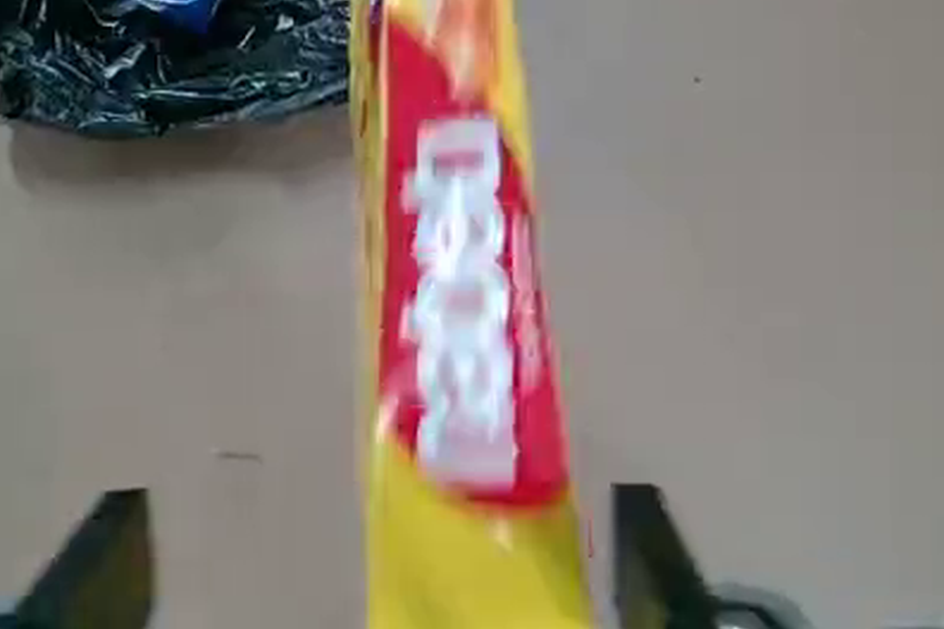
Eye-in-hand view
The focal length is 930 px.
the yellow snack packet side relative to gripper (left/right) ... Right.
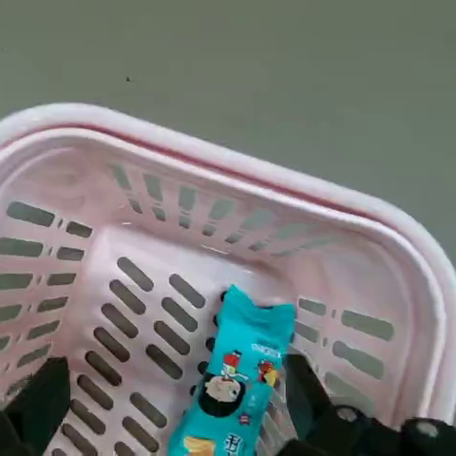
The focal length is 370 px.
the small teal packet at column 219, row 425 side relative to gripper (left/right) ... Right.
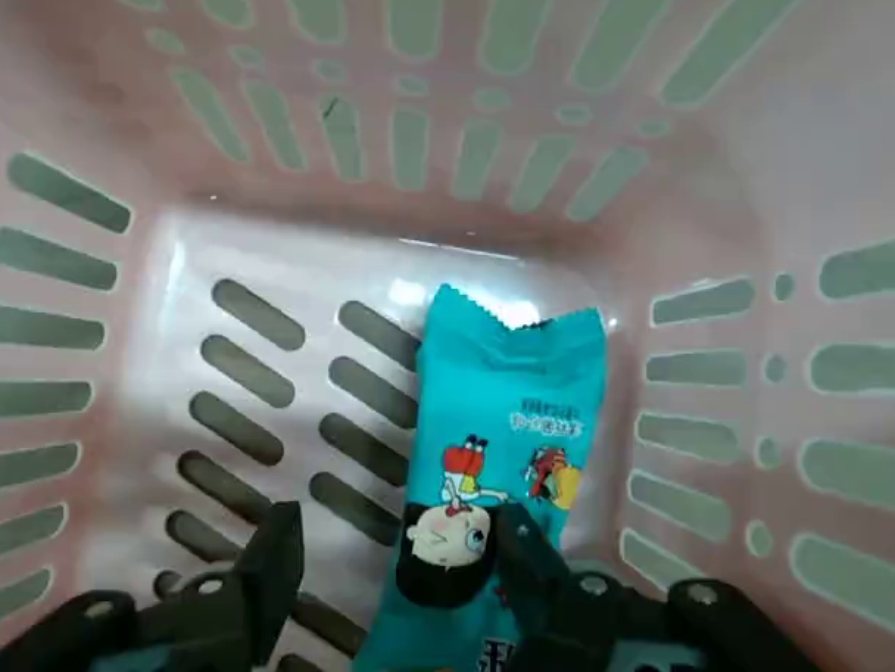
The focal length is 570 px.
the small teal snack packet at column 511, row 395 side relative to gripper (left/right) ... Right.
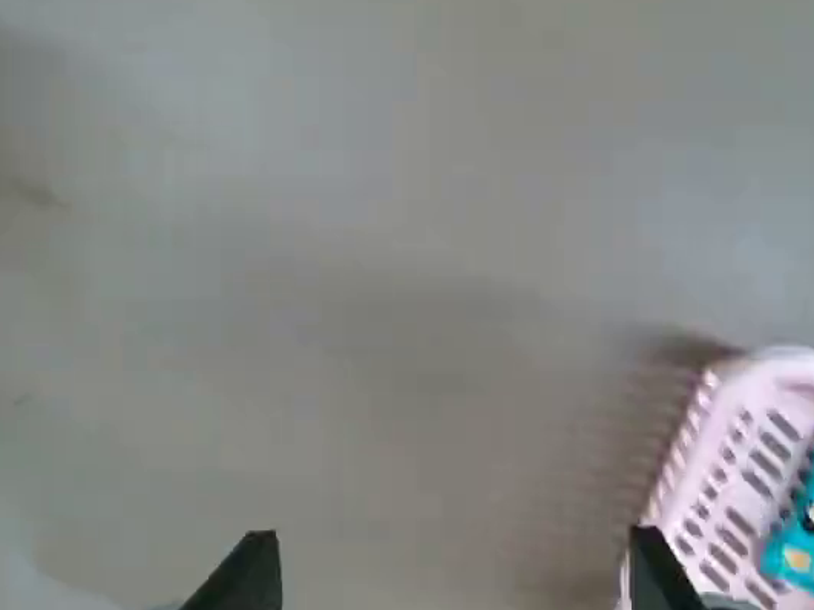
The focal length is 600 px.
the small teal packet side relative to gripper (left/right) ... Right.
